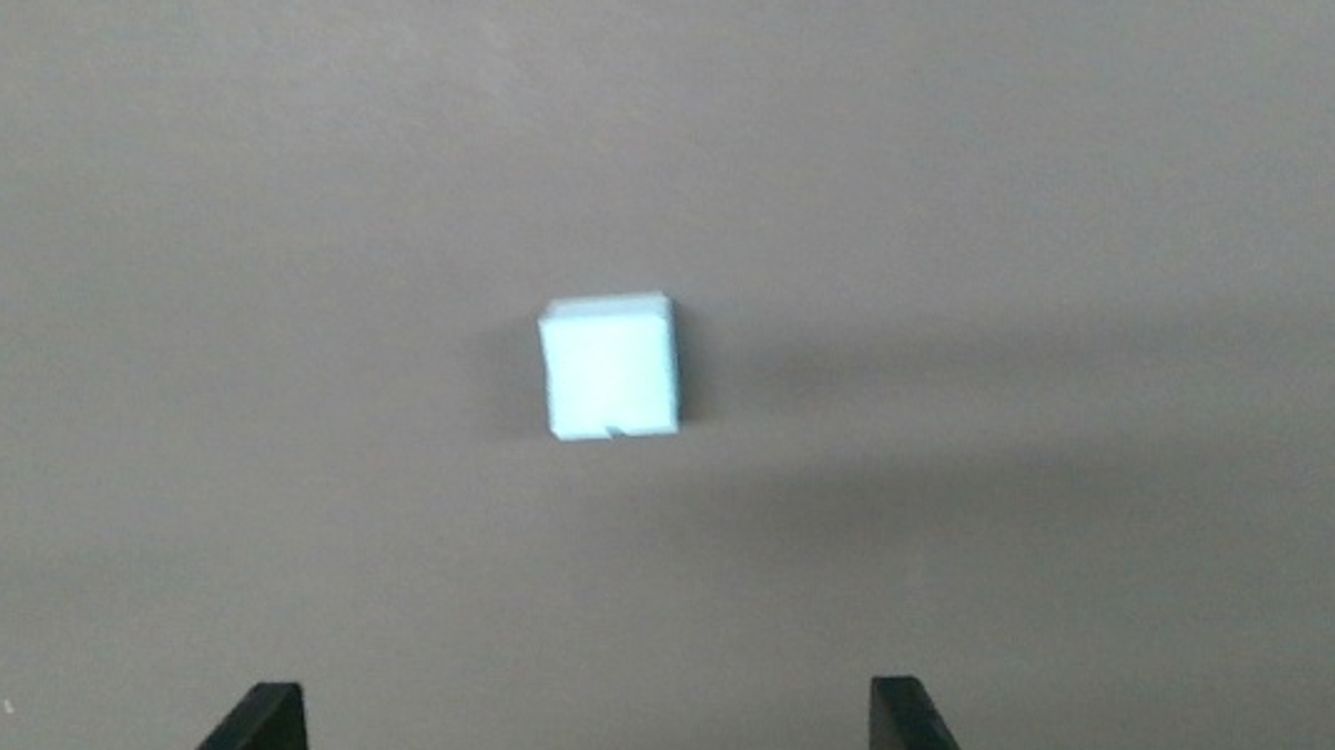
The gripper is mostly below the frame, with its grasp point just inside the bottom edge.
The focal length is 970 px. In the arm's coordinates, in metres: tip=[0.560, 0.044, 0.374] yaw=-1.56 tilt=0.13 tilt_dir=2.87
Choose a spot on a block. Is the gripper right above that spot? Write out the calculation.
Block: pixel (608, 342)
Going straight down, the gripper lands at: (655, 365)
Offset right in the image ≈ -0.023 m
Offset up in the image ≈ 0.012 m
Image right, in the arm's axes = (cos(yaw), sin(yaw)) = (cos(-1.56), sin(-1.56)) = (0.011, -1.000)
Image up, in the arm's axes = (-sin(yaw), cos(yaw)) = (1.000, 0.011)
Move = offset right * image right + offset up * image up = -0.023 * (0.011, -1.000) + 0.012 * (1.000, 0.011) = (0.012, 0.023) m
New position = tip + move = (0.560, 0.044) + (0.012, 0.023) = (0.572, 0.067) m
Length of the move = sqrt(0.012^2 + 0.023^2) = 0.026 m
Lined up (within 0.02 m)? 0.026 >= 0.02, so no
